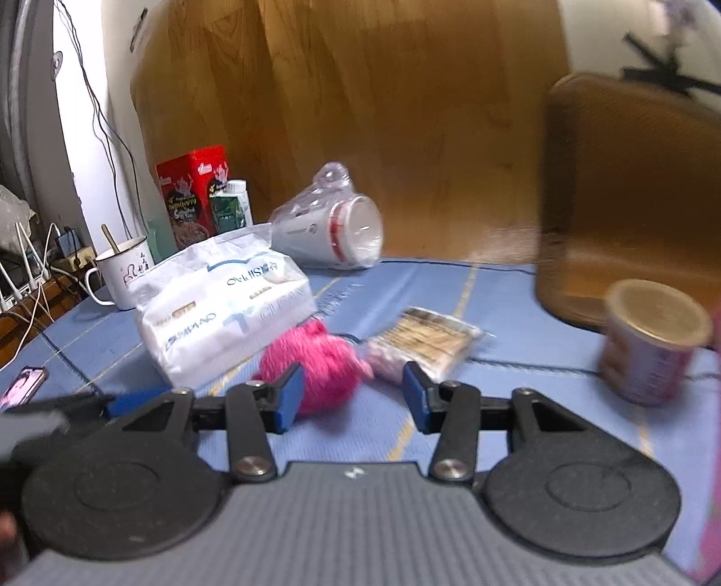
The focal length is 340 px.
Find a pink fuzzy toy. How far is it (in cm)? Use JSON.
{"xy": [315, 364], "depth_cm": 19.6}
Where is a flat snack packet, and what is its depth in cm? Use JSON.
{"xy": [434, 336], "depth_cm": 23.0}
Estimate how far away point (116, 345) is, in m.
0.324
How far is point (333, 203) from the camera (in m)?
0.401
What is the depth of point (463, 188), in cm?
40.5
